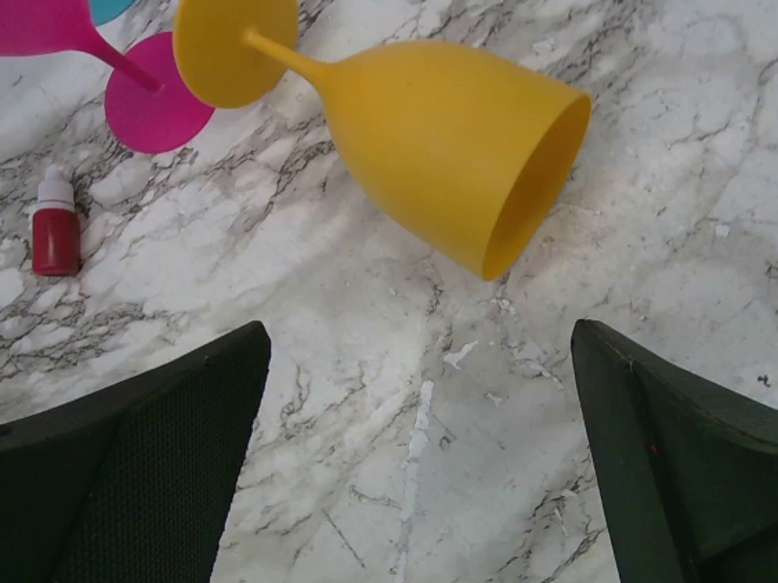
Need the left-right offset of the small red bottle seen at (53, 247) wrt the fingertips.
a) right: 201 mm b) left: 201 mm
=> b)
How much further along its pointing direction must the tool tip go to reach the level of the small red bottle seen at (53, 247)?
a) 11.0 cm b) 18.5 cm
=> a)
